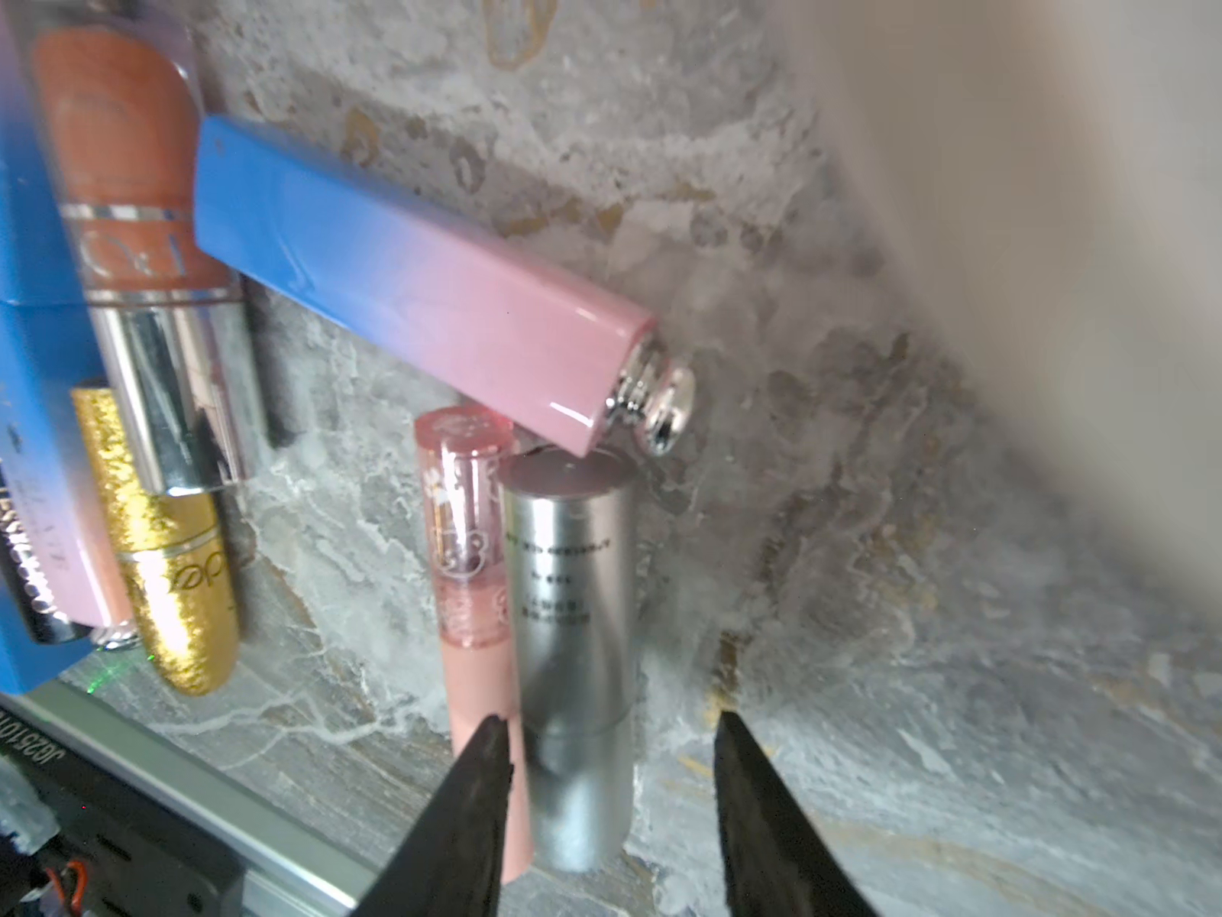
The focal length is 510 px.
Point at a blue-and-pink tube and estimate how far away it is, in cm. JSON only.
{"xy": [405, 277], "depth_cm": 7.3}
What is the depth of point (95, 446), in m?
0.102
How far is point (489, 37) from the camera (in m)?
0.077
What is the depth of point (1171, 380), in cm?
6.9
